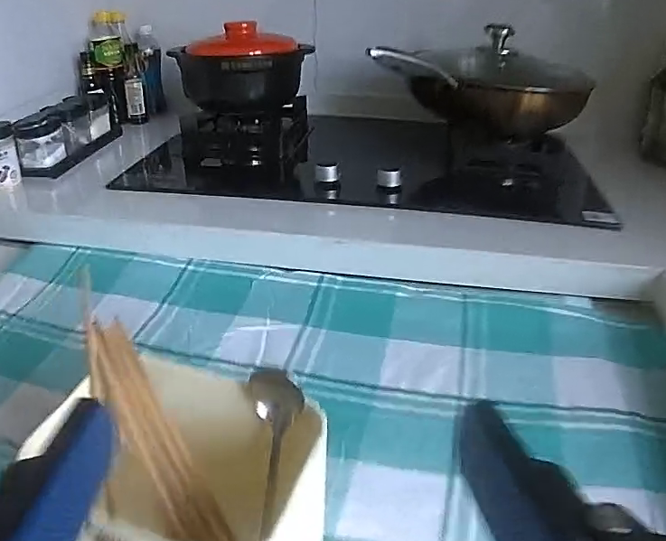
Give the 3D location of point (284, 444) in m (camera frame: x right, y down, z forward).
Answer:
(-0.029, 0.108, 0.333)

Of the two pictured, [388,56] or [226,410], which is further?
[388,56]

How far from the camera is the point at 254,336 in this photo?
590mm

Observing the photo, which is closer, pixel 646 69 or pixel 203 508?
pixel 203 508

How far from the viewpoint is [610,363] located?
21.35 inches

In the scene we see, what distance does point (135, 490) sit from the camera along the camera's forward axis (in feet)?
1.077

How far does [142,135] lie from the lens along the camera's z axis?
3.405 feet

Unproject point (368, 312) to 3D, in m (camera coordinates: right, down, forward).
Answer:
(0.040, 0.047, 0.627)

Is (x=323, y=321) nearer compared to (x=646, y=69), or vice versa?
(x=323, y=321)

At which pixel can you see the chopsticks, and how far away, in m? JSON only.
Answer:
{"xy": [139, 413], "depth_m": 0.340}

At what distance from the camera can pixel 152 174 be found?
839 millimetres

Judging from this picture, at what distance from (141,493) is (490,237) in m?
0.503

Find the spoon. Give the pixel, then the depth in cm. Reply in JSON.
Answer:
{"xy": [276, 404], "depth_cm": 33.0}

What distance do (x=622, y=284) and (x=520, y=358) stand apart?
18.9 cm

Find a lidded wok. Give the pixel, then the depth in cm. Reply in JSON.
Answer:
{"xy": [511, 88], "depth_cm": 70.9}

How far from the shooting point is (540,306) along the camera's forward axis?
0.634 meters

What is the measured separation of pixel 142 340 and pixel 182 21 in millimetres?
840

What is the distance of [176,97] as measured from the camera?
1202 millimetres

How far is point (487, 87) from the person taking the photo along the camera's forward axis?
2.341 ft

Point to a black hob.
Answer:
(364, 169)

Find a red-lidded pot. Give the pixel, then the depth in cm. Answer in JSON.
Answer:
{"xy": [242, 66], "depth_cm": 82.5}

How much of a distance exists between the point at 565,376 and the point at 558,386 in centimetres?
2.0
